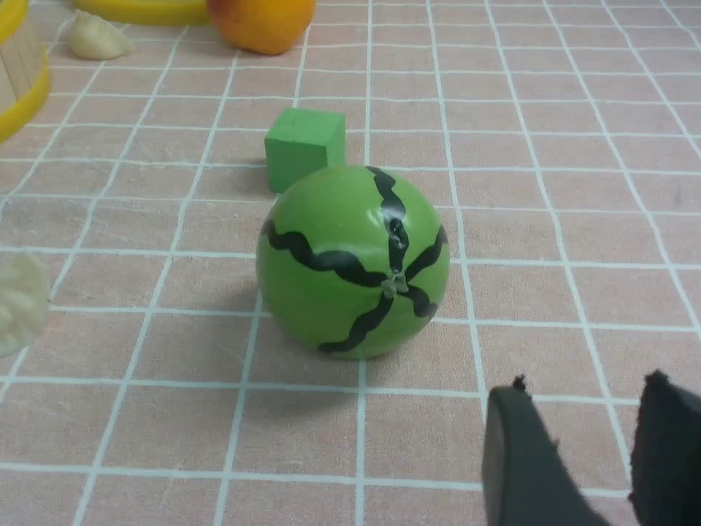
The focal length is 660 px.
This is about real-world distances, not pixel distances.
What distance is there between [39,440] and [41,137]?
0.225 meters

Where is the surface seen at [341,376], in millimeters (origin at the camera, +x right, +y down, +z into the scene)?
(-4, 46, 266)

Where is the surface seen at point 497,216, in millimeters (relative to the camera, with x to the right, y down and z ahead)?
(75, -24, 344)

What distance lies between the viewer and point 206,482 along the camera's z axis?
231 millimetres

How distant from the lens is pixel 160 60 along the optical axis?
477 mm

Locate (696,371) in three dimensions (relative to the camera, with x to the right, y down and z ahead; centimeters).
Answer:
(13.7, 4.3, 27.0)

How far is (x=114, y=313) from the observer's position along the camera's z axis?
0.291 metres

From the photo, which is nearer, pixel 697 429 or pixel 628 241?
pixel 697 429

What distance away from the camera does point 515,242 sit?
0.329 m

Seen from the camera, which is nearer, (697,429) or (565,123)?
(697,429)

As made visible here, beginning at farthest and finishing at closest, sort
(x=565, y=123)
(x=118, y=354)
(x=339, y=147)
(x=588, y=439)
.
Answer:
1. (x=565, y=123)
2. (x=339, y=147)
3. (x=118, y=354)
4. (x=588, y=439)

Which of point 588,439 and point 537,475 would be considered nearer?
point 537,475

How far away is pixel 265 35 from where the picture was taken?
1.521 feet

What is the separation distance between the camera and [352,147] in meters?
0.392

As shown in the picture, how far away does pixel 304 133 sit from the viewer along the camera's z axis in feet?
1.116

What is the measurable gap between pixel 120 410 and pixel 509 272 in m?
0.181

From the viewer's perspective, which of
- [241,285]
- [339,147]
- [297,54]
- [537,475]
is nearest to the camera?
[537,475]

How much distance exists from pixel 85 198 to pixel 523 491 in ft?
1.064

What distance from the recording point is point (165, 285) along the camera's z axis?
0.305m

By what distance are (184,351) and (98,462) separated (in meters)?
0.057

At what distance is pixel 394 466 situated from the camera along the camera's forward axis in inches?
9.30

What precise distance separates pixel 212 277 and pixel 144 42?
0.275 m

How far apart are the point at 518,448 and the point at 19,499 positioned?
0.660 ft
